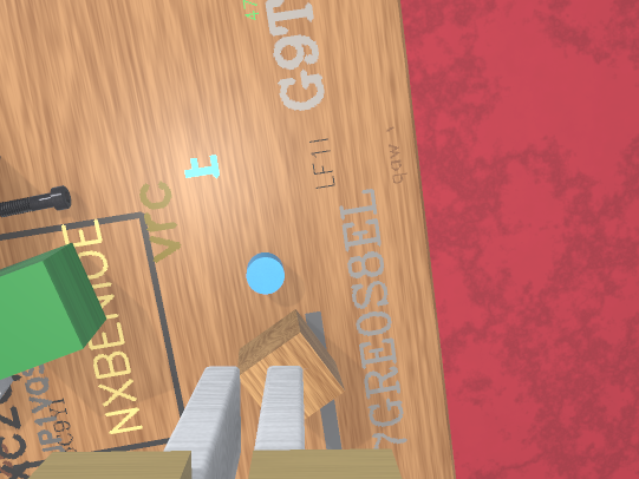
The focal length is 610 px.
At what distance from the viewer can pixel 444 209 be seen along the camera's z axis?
125.9 centimetres

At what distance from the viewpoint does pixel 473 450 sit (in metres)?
1.367

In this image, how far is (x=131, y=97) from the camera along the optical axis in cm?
31.3

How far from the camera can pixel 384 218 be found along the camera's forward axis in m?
0.338

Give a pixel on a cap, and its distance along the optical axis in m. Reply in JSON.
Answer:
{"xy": [265, 273], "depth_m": 0.324}

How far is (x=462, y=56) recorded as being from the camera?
1206 millimetres

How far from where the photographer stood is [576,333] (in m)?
1.340

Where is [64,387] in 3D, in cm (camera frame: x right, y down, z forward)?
(-14.3, 8.3, 33.8)

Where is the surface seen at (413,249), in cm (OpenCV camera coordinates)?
(5.3, 0.6, 34.3)

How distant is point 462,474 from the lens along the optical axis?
1.376 m

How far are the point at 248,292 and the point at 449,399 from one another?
3.604 ft

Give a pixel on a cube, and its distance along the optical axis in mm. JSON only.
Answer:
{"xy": [291, 349], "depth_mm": 305}

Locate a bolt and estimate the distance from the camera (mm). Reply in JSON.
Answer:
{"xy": [37, 202], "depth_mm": 308}

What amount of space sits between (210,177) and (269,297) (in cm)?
7.4

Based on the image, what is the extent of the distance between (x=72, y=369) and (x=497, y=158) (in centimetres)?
107.0

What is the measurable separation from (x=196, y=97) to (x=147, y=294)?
11.0 cm

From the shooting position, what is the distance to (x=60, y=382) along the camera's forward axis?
0.337 metres
